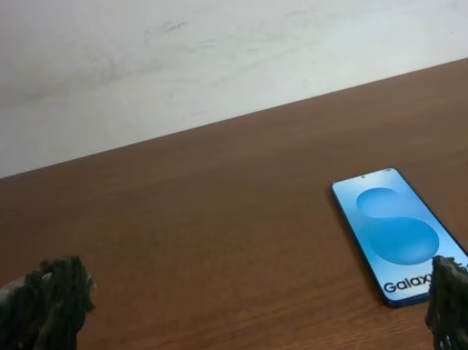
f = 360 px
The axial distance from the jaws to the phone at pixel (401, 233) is 17.9 cm.
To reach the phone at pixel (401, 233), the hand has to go right.
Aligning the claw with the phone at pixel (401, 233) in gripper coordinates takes 11.9 cm right and 13.1 cm down.
